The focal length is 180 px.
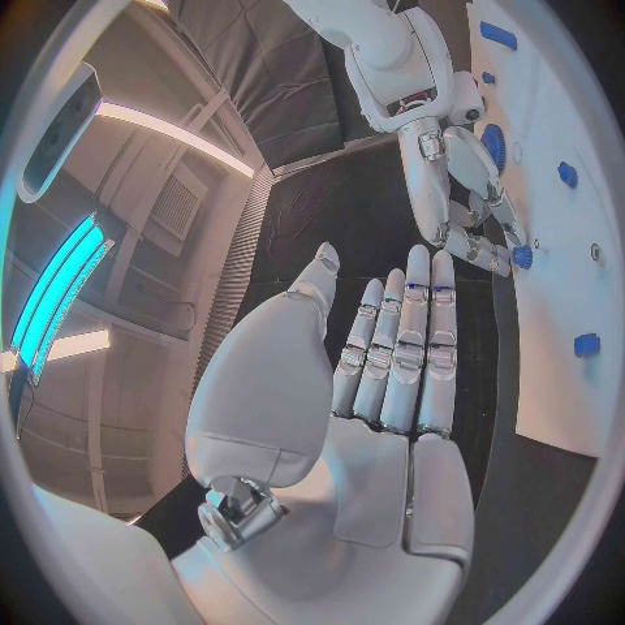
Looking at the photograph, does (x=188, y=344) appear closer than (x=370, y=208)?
No

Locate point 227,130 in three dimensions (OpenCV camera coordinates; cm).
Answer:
(-129.6, -213.6, 187.9)

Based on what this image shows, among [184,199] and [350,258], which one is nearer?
[350,258]

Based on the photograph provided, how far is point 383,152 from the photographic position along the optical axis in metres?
0.868

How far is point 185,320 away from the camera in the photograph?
4.494 ft

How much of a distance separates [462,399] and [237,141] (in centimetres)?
318.8

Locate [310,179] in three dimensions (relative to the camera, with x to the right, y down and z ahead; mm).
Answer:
(-39, -769, 1133)

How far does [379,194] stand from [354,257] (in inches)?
12.67

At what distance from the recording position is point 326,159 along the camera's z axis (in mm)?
1118

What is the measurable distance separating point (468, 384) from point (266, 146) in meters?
1.598

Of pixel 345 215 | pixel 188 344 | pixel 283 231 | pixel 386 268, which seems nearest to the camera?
pixel 386 268

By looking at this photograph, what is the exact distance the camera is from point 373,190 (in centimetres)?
83.4

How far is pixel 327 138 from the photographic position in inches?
39.27

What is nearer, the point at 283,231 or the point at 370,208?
the point at 370,208

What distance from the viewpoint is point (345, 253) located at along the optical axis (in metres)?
0.823

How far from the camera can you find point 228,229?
1.611 m

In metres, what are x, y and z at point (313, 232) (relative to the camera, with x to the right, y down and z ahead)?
(-0.016, -0.369, 0.970)

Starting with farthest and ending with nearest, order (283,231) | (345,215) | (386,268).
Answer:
(283,231), (345,215), (386,268)

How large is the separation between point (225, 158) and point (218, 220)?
22.00 inches

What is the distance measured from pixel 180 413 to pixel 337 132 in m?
2.063

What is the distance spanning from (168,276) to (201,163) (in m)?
1.214

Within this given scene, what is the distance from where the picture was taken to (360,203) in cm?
85.3

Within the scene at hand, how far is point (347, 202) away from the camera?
35.57 inches
